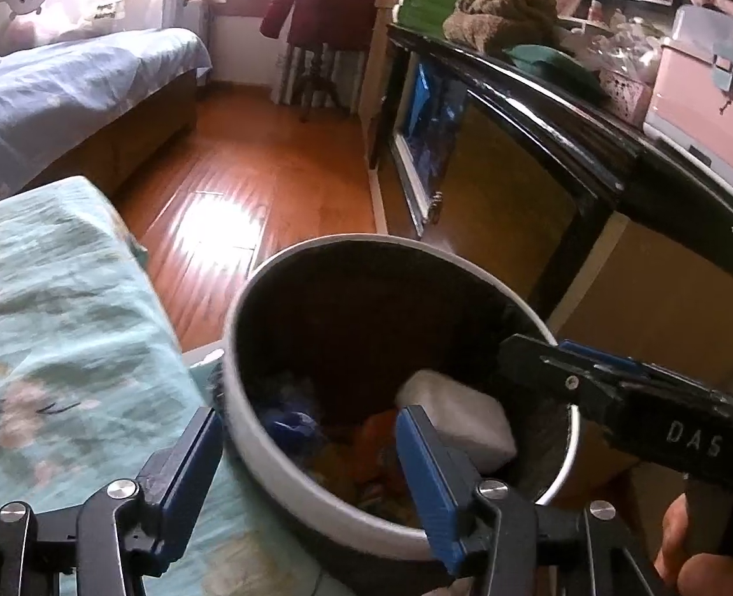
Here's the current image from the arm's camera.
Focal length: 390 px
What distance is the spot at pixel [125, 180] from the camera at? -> 107.4 centimetres
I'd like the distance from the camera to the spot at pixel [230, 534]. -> 13.4 centimetres
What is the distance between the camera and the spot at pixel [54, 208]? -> 25.2 centimetres
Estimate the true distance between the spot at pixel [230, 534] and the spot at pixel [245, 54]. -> 263.7 centimetres
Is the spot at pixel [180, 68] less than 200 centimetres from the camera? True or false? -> true
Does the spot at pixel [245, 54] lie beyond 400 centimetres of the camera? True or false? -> false
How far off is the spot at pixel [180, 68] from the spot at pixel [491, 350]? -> 154.1 centimetres
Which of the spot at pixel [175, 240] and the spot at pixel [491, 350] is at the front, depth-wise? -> the spot at pixel [491, 350]
